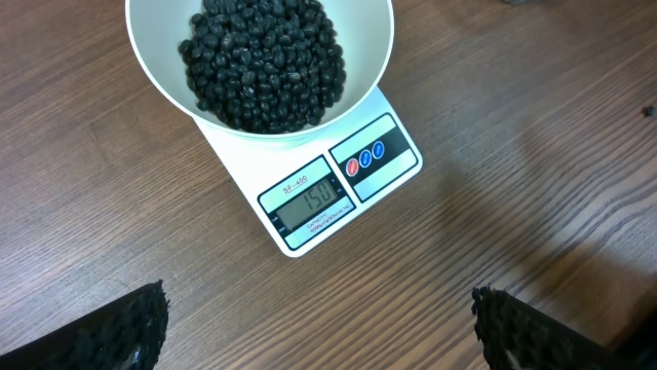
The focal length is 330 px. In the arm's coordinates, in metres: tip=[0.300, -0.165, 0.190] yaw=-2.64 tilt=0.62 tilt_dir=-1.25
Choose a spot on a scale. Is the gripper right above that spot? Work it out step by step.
Scale: at (313, 183)
Spot straight below the gripper: (299, 258)
Gap right in the picture ≈ 0.011 m
Gap up in the picture ≈ 0.064 m
Picture right, in the arm's axes = (cos(yaw), sin(yaw)) = (cos(-2.64), sin(-2.64)) = (-0.877, -0.481)
Picture up, in the arm's axes = (-sin(yaw), cos(yaw)) = (0.481, -0.877)
Move = gap right × picture right + gap up × picture up = 0.011 × (-0.877, -0.481) + 0.064 × (0.481, -0.877) = (0.021, -0.061) m
Target = tip + move = (0.300, -0.165) + (0.021, -0.061) = (0.321, -0.226) m
Distance to move = √(0.021² + (-0.061)²) = 0.065 m
Lined up (within 0.02 m)? 0.065 ≥ 0.02, so no
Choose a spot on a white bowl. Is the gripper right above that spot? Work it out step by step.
White bowl: at (156, 16)
Spot straight below the gripper: (299, 258)
Gap right in the picture ≈ -0.103 m
Gap up in the picture ≈ 0.165 m
Picture right, in the arm's axes = (cos(yaw), sin(yaw)) = (cos(-2.64), sin(-2.64)) = (-0.877, -0.481)
Picture up, in the arm's axes = (-sin(yaw), cos(yaw)) = (0.481, -0.877)
Move = gap right × picture right + gap up × picture up = -0.103 × (-0.877, -0.481) + 0.165 × (0.481, -0.877) = (0.170, -0.095) m
Target = tip + move = (0.300, -0.165) + (0.170, -0.095) = (0.470, -0.260) m
Distance to move = √(0.170² + (-0.095)²) = 0.195 m
Lined up (within 0.02 m)? 0.195 ≥ 0.02, so no
